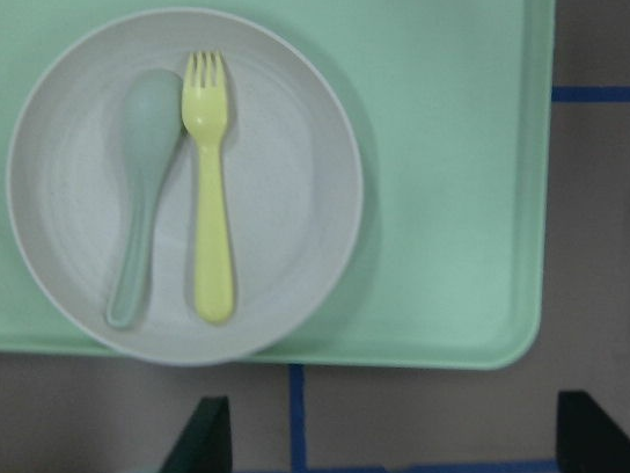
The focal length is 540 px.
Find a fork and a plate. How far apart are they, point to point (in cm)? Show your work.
Fork: at (204, 84), depth ≈ 32.5 cm
Plate: at (290, 155), depth ≈ 33.1 cm
Offset in the image plane ≈ 6.7 cm
Depth offset = 33.1 − 32.5 = 0.6 cm
Straight-line distance = √(offset in the image plane² + depth offset²) = √(6.7² + 0.6²) = 6.7 cm
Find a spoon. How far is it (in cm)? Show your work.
Location: (151, 121)
Opposite edges: (135, 320), (155, 69)
Apparent span = √((155 − 135)² + (320 − 69)²) = 252 px
True span ≈ 15.0 cm
Distance from the camera = focal length × true span / apparent span = 540 × 15.0 / 252 = 32.1 cm
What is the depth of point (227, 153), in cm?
33.0
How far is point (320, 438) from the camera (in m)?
0.342
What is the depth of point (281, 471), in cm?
34.1
